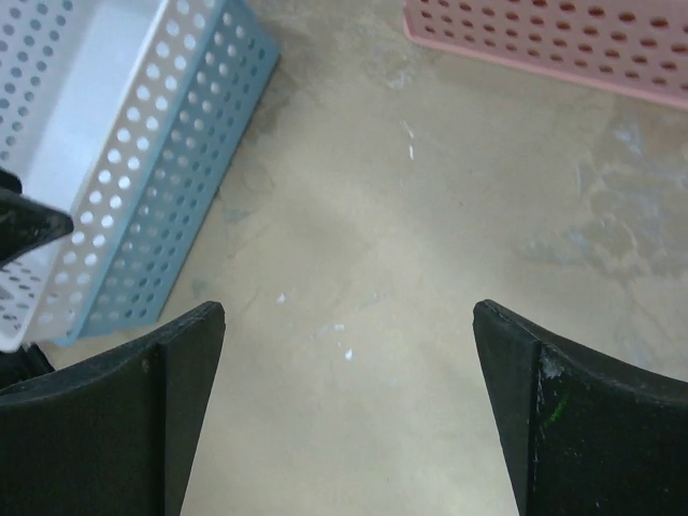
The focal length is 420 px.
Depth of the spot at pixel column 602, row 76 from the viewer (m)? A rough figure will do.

Depth: 0.26 meters.

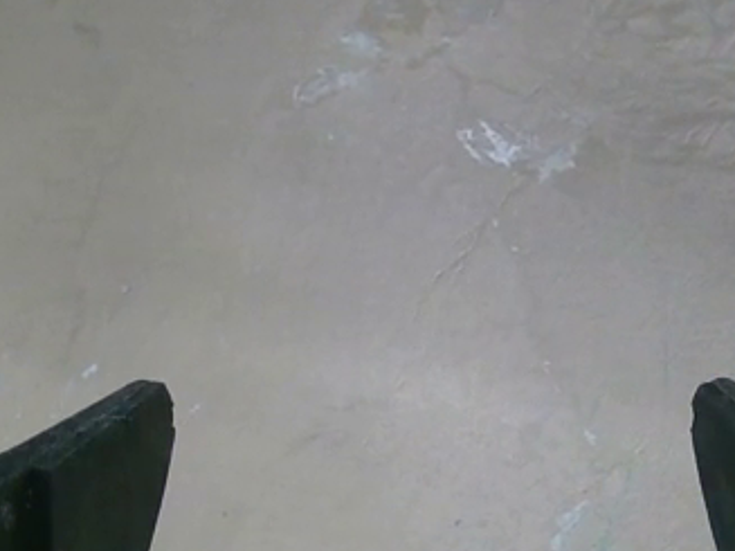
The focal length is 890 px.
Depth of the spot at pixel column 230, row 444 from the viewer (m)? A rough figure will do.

Depth: 0.34 meters.

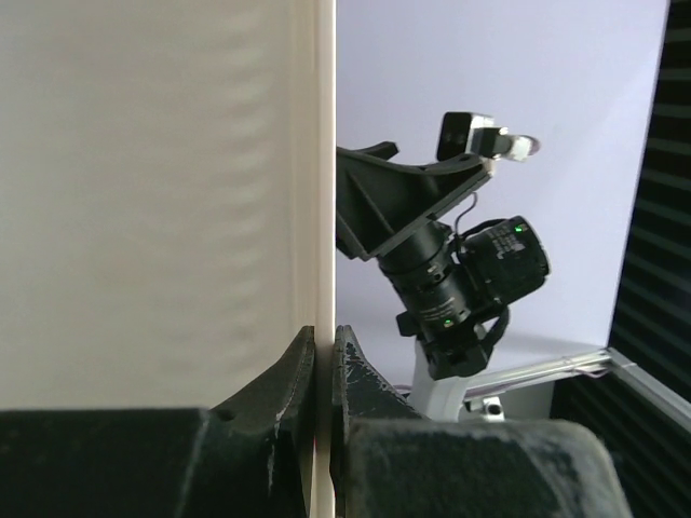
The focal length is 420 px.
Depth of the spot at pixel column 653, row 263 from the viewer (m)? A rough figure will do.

Depth: 1.77 meters.

